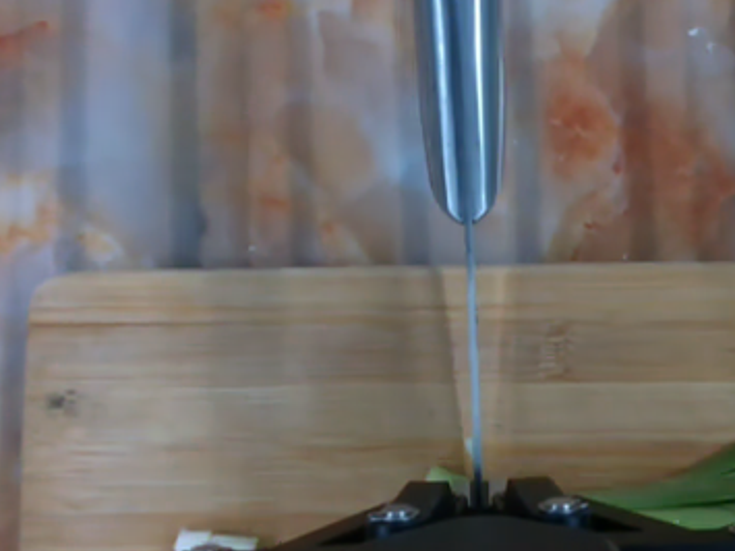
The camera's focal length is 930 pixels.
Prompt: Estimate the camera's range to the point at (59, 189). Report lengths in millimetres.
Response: 351

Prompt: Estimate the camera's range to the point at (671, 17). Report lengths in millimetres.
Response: 324

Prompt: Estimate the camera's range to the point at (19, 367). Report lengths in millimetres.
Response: 346

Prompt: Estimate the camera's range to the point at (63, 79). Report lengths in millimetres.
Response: 355

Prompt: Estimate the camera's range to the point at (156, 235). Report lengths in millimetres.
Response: 344

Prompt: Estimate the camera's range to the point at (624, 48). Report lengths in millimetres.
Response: 325

